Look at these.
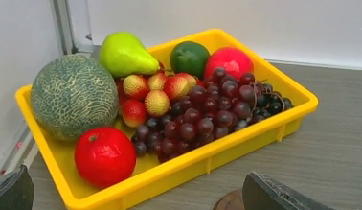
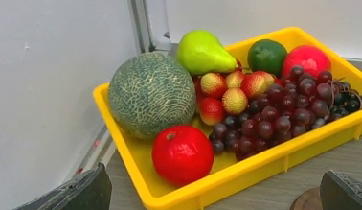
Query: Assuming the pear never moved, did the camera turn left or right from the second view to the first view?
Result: right
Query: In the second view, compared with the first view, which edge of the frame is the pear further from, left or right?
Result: left
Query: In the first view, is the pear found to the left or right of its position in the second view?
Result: left
